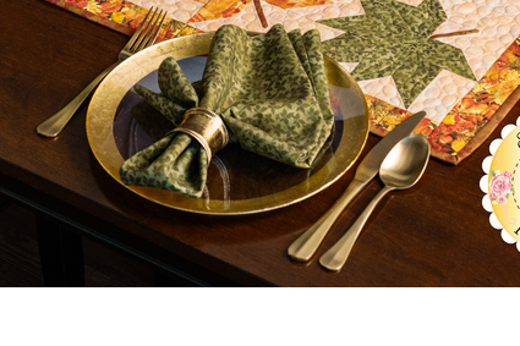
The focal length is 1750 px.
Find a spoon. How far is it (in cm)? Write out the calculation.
Location: (393, 180)
Edges: (326, 268), (425, 137)
Apparent size = sqrt((425 - 326)**2 + (268 - 137)**2) = 164 px
Real size ~ 17.4 cm
Distance = focal length * real size / apparent size = 1750 * 17.4 / 164 = 185.7 cm
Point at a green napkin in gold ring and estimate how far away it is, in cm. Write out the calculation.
Location: (247, 106)
Edges: (120, 170), (323, 62)
Apparent size = sqrt((323 - 120)**2 + (170 - 62)**2) = 230 px
Real size ~ 24.8 cm
Distance = focal length * real size / apparent size = 1750 * 24.8 / 230 = 188.7 cm
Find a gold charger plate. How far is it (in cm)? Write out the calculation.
Location: (233, 161)
Edges: (88, 113), (352, 161)
Apparent size = sqrt((352 - 88)**2 + (161 - 113)**2) = 268 px
Real size ~ 29.0 cm
Distance = focal length * real size / apparent size = 1750 * 29.0 / 268 = 189.4 cm
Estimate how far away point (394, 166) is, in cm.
185.9
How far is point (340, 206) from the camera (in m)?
1.826
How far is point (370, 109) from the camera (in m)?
1.938
